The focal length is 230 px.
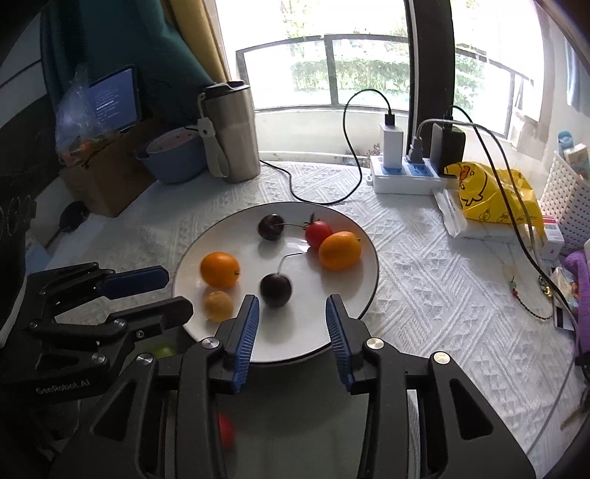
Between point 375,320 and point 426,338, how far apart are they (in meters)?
0.046

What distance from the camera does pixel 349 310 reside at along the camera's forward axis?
6.19 inches

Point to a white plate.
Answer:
(354, 295)

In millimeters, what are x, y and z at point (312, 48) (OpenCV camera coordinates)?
(156, -1451, 1247)

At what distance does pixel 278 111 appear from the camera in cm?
167.5

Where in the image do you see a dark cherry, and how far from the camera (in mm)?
(276, 289), 166 mm

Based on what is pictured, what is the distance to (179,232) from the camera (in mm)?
286

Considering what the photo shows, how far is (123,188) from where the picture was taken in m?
0.349

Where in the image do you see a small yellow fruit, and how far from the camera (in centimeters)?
(218, 305), 16.4 centimeters

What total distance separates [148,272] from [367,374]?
15.7cm

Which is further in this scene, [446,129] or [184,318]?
[446,129]

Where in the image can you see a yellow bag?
[490,195]

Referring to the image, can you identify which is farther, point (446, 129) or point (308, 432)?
point (446, 129)

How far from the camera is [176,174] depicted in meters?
0.365

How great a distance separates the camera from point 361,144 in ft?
5.210

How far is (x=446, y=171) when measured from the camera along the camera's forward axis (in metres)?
0.233

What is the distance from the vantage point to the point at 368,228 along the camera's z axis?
0.243 metres

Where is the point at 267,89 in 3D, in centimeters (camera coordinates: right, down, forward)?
(-21.0, -128.9, 162.3)

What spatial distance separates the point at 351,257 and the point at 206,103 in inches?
10.74

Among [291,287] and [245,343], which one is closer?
[245,343]

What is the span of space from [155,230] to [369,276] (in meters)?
0.299

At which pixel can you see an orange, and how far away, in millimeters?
[219,269], 183 millimeters
